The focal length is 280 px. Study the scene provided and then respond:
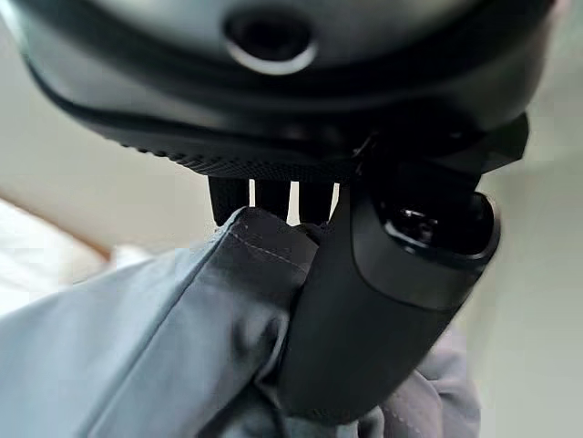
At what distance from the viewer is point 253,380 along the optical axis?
0.106 meters

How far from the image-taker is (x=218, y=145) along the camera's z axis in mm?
71

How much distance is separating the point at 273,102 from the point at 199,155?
0.029 meters

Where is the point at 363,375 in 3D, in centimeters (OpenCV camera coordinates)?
(1.9, 4.6, 8.8)

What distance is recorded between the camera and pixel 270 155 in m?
0.076

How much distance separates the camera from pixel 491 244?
0.210 ft

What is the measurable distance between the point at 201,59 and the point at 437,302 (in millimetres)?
70

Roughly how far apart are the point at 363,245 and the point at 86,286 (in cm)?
12.0

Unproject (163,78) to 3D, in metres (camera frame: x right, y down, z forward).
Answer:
(-0.028, -0.030, 0.055)

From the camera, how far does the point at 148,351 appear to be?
3.79 inches

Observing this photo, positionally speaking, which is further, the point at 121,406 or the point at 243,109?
the point at 121,406

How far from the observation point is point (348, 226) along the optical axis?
0.073 metres

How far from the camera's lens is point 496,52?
0.050 meters

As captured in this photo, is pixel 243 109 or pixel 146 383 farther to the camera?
pixel 146 383

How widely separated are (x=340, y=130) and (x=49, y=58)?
0.195ft

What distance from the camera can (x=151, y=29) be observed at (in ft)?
0.160

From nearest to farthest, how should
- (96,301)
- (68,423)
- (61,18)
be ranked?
(61,18)
(68,423)
(96,301)

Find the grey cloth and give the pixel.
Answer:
[165, 346]
